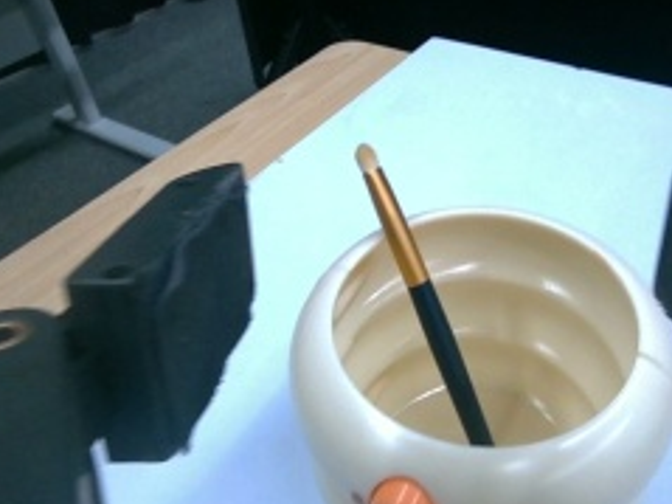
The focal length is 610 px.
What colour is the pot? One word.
Cream
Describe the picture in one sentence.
A small makeup-style brush stands in a round, glossy pot on a pale board on a wooden table, with a dark gripper finger at the left.
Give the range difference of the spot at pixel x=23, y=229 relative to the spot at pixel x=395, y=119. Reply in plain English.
The spot at pixel x=23, y=229 is farther from the camera than the spot at pixel x=395, y=119 by 1022 millimeters.
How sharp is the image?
Slightly soft and low-resolution
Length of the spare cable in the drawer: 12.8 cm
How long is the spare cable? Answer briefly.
12.8 cm
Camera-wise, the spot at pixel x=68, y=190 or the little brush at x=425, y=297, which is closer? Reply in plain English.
In the comparison between the spot at pixel x=68, y=190 and the little brush at x=425, y=297, the closer to the camera is the little brush at x=425, y=297.
